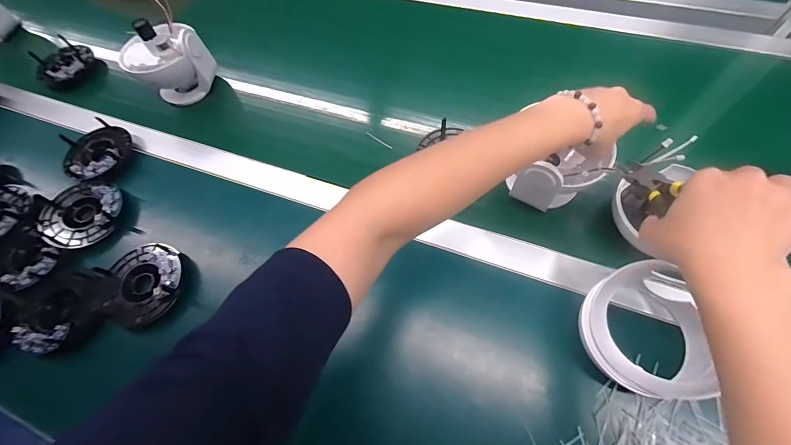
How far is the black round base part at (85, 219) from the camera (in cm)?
48.1
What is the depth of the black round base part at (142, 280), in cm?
42.2
